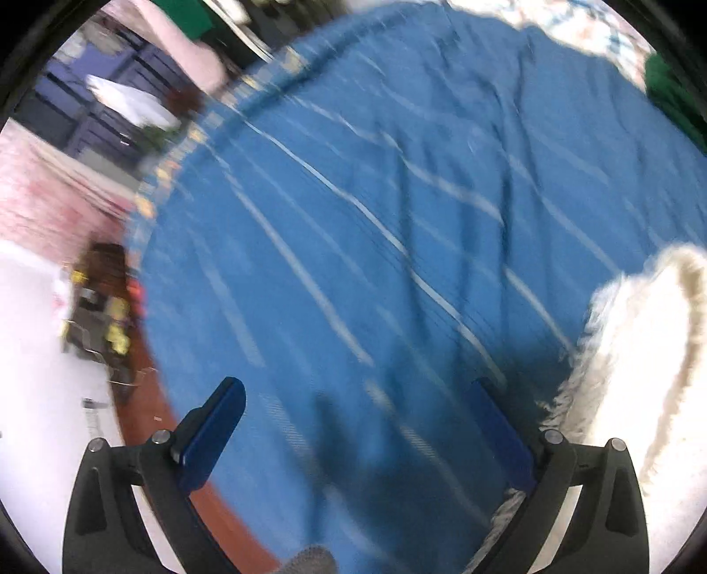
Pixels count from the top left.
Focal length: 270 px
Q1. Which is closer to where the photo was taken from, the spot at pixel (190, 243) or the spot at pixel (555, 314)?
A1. The spot at pixel (555, 314)

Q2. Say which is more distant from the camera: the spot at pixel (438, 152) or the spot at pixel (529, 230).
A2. The spot at pixel (438, 152)

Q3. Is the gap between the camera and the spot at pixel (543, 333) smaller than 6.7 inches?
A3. Yes

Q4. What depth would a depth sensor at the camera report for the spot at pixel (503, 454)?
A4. 2.8 inches

